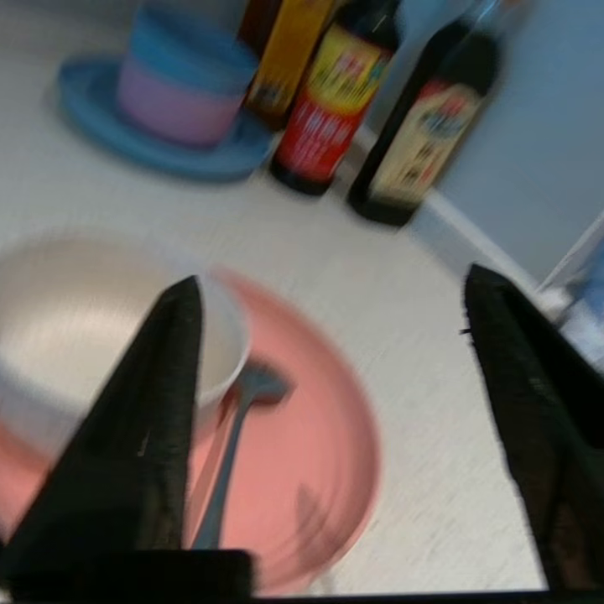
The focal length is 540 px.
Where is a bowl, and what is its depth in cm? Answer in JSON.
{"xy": [188, 68], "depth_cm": 43.1}
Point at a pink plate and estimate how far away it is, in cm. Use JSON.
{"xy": [308, 460], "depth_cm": 28.1}
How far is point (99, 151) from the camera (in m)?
0.44
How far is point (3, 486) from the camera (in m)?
0.20
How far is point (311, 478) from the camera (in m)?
0.27
